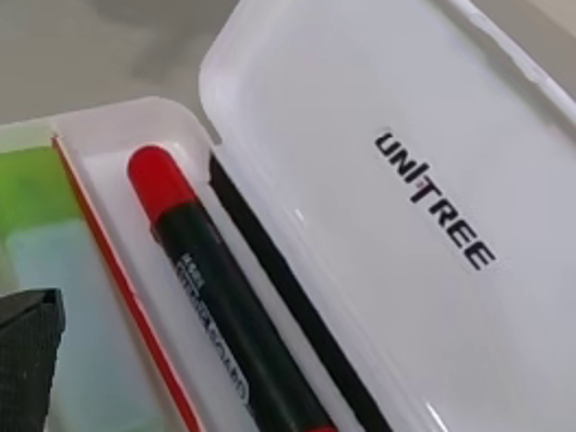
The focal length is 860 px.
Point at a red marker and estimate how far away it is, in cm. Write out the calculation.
Position in the image: (230, 334)
Edge pixels: (206, 326), (256, 296)
Apparent size = √((256 - 206)² + (326 - 296)²) = 58 px
True size ≈ 1.8 cm
Depth = focal length × true size / apparent size = 860 × 1.8 / 58 = 26.7 cm
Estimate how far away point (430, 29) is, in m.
0.247
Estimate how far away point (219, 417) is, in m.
0.250
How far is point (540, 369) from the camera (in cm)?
22.5
